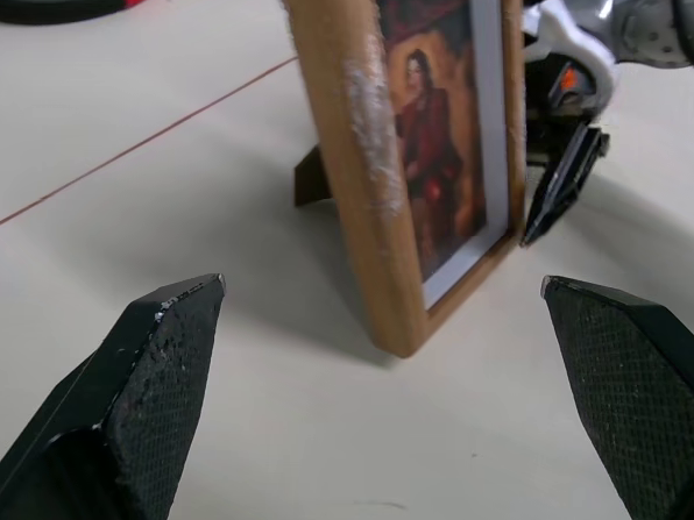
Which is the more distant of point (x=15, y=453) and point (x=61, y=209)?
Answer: point (x=61, y=209)
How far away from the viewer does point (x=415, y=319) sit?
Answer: around 0.196 meters
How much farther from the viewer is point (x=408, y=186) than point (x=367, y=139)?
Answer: around 0.038 meters
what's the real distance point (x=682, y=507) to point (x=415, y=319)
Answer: around 0.133 meters
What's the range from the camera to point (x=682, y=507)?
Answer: around 0.064 meters
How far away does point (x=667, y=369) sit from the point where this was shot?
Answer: around 0.064 meters
